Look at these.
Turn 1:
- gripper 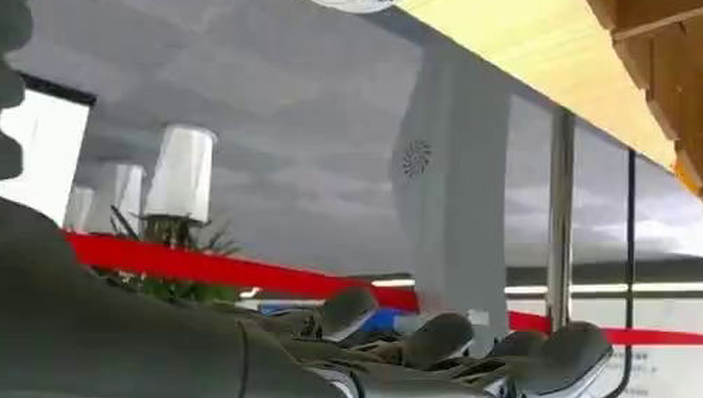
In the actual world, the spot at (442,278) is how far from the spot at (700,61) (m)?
1.03
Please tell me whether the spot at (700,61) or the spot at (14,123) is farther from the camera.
spot at (14,123)
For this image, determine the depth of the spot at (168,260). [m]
0.94
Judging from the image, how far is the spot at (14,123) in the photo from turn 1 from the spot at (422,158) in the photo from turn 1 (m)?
1.81
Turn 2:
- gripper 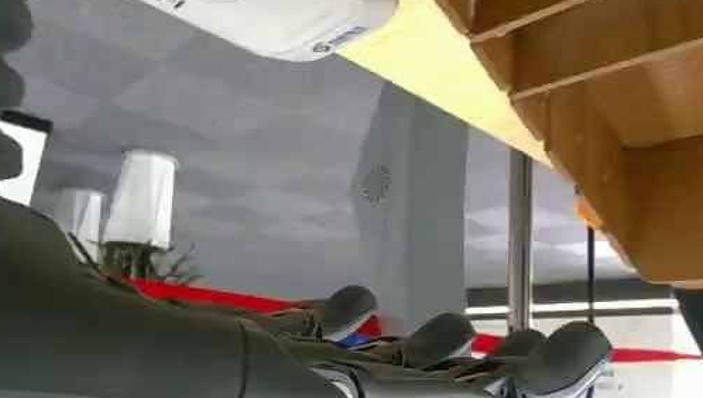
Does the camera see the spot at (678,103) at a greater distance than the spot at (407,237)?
No.
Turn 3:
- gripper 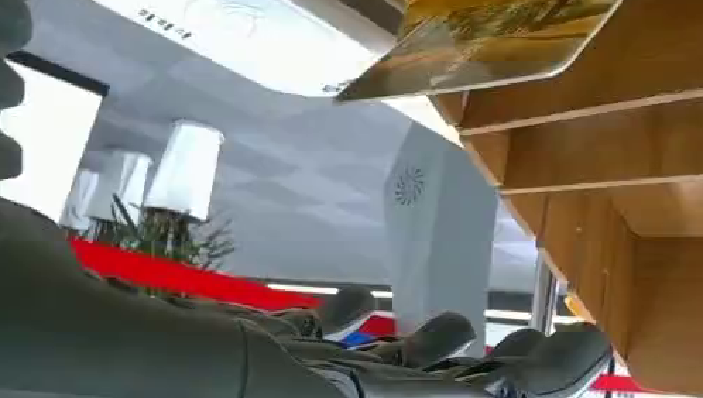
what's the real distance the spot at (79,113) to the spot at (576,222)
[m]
2.68
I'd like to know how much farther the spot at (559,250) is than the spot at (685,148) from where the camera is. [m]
0.06
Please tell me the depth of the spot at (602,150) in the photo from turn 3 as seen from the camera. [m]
0.16
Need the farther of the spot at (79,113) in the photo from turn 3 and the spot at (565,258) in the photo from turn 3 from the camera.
spot at (79,113) in the photo from turn 3
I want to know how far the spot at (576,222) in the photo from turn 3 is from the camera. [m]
0.21
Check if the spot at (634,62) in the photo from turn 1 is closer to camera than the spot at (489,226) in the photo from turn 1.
Yes.
